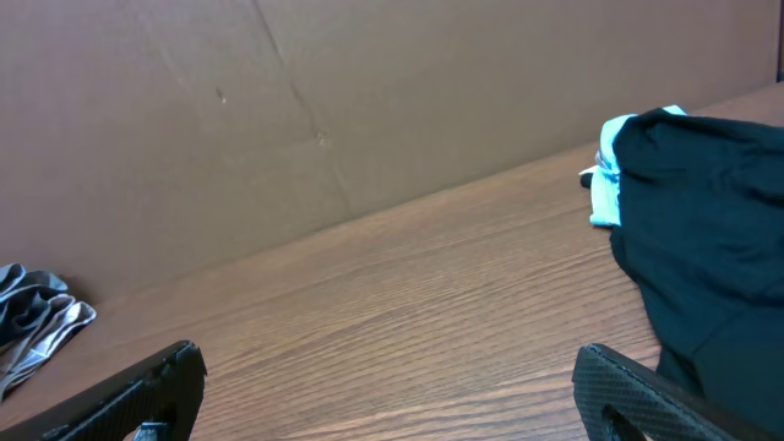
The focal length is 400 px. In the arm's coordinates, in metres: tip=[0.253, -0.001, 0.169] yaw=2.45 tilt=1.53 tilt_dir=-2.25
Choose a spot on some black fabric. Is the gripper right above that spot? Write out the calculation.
Black fabric: at (698, 237)
Where the gripper would land: below the image
Error right in the image ≈ 0.203 m
Error up in the image ≈ 0.205 m
Image right, in the arm's axes = (cos(yaw), sin(yaw)) = (cos(2.45), sin(2.45)) = (-0.770, 0.638)
Image up, in the arm's axes = (-sin(yaw), cos(yaw)) = (-0.638, -0.770)
Move = error right · image right + error up · image up = 0.203 · (-0.770, 0.638) + 0.205 · (-0.638, -0.770) = (-0.287, -0.028) m
Goal = tip + move = (0.253, -0.001) + (-0.287, -0.028) = (-0.034, -0.029) m
Length of the move = √((-0.287)² + (-0.028)²) = 0.288 m
Lined up (within 0.02 m)? 0.288 ≥ 0.02, so no
